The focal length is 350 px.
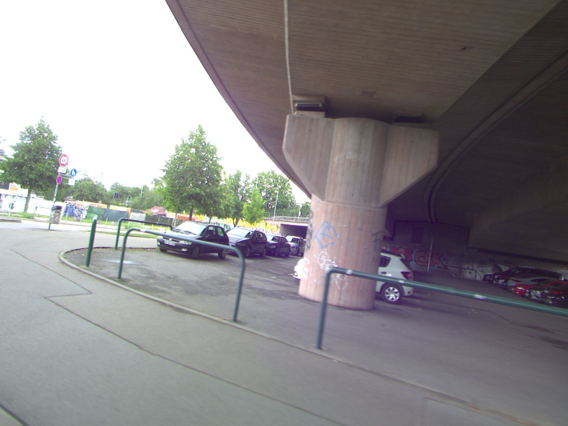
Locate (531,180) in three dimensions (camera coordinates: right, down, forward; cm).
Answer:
(1271, -158, 1884)

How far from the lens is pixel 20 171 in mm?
34354

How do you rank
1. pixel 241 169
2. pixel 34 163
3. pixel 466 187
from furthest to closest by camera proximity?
1. pixel 241 169
2. pixel 34 163
3. pixel 466 187

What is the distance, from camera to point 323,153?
900 centimetres

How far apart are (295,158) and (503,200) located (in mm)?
19026

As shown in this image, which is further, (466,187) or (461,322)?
(466,187)

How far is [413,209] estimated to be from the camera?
3452 centimetres

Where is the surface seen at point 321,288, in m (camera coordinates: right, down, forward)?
(0.92, 1.78, 8.63)

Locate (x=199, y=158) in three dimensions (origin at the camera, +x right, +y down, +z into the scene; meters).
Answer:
(-6.97, -4.30, 28.70)

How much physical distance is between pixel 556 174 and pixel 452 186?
8237mm

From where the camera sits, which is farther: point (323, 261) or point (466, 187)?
point (466, 187)

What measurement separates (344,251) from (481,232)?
76.9ft

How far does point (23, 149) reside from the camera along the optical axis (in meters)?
33.9

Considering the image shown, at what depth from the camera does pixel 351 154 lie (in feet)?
28.6

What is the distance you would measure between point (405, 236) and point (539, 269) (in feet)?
45.5

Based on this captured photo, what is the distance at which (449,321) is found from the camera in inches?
376

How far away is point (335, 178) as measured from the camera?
881 cm

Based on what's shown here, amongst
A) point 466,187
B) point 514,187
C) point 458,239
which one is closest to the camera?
point 514,187

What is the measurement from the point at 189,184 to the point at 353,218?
2126cm

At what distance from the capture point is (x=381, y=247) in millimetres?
8913

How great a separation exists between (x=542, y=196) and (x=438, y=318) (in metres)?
11.7

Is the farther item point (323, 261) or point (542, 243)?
point (542, 243)

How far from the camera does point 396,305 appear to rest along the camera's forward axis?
11136 mm
